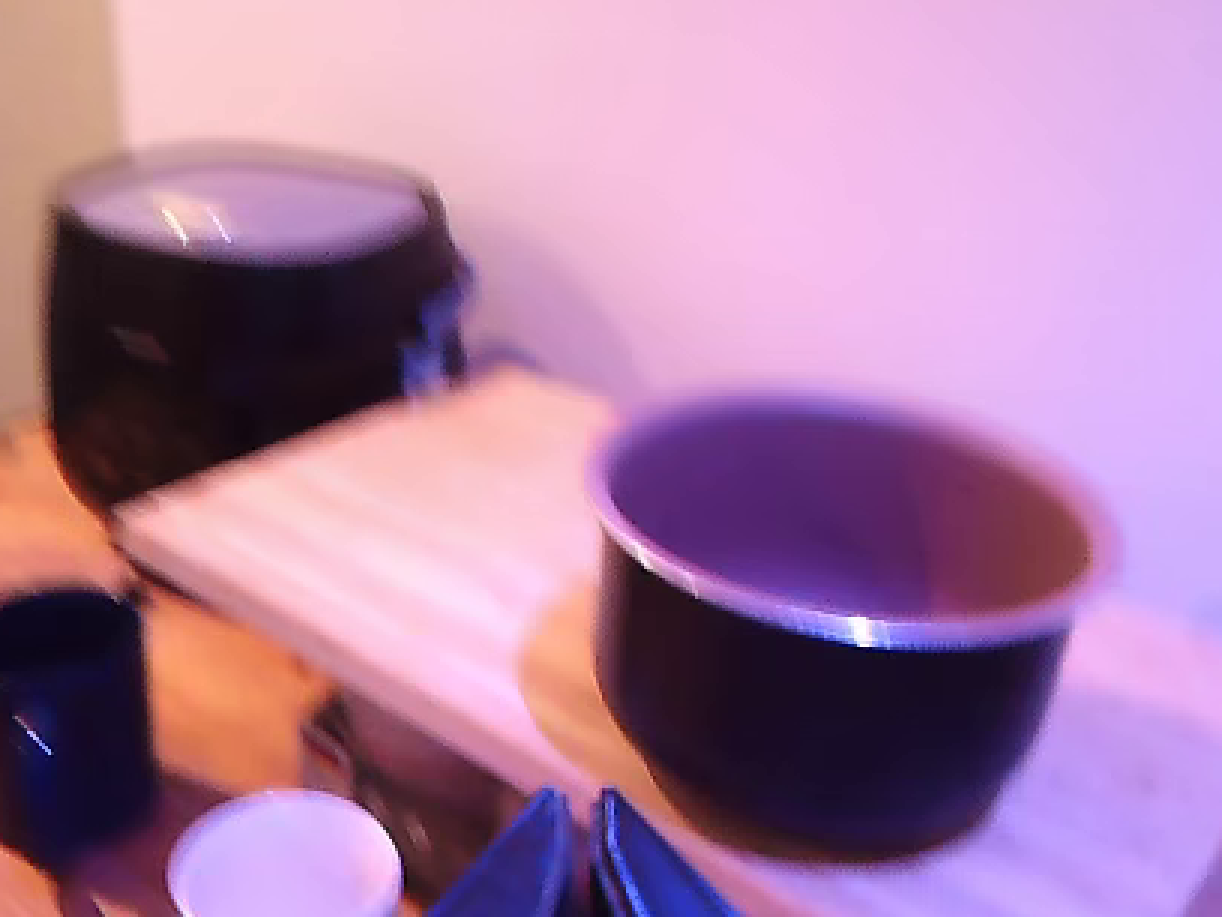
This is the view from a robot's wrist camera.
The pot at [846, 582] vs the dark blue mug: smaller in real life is the dark blue mug.
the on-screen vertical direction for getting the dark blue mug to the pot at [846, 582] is up
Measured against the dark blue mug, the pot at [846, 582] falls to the right in the image.
